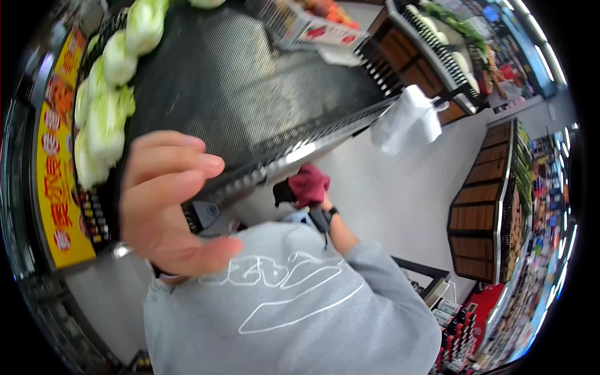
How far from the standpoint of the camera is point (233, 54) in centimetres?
49.2

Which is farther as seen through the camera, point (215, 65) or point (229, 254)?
point (215, 65)

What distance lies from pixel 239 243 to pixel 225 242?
26mm

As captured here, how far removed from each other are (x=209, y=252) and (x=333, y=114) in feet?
1.896

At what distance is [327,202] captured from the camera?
0.516 meters

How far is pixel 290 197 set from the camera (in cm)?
57.2

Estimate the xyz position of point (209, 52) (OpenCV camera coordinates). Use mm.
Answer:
(-251, -389, 468)

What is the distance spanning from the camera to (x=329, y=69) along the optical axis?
61.6 cm

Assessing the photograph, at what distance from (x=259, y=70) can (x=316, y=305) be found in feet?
2.005

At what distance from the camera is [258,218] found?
1.322 meters

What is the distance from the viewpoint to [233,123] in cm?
53.9

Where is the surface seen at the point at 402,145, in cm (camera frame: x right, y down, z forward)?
(42.9, -11.8, 63.5)

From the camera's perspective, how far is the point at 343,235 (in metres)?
0.449

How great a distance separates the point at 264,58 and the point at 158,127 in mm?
389

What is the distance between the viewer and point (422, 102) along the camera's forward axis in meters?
0.499

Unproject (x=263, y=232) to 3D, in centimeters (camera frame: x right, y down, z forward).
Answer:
(-5.4, 11.2, 37.4)

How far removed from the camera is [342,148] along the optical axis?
1.429 metres

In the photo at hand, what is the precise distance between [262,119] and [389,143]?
1.551 feet

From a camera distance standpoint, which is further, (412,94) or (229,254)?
(412,94)

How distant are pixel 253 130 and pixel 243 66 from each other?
0.211 meters
